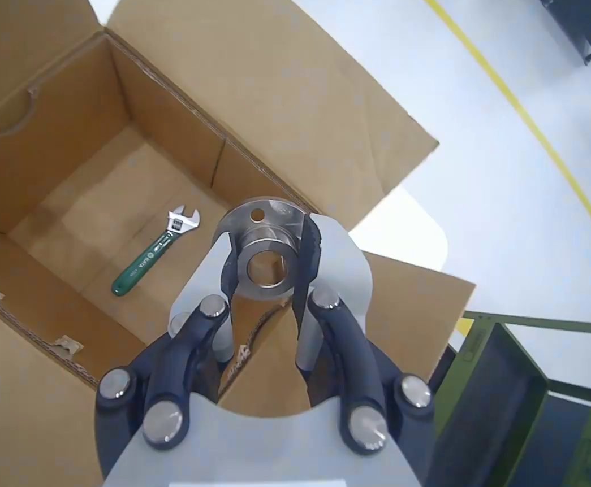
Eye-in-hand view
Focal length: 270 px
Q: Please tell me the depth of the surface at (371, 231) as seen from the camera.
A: 49 cm
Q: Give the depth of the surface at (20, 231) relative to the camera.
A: 30 cm
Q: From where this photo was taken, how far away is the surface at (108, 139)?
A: 34 cm
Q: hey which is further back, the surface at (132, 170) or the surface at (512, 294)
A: The surface at (512, 294)
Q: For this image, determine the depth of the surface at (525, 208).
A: 182 cm
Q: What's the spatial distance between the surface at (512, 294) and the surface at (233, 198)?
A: 187 cm
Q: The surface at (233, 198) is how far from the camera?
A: 37 cm
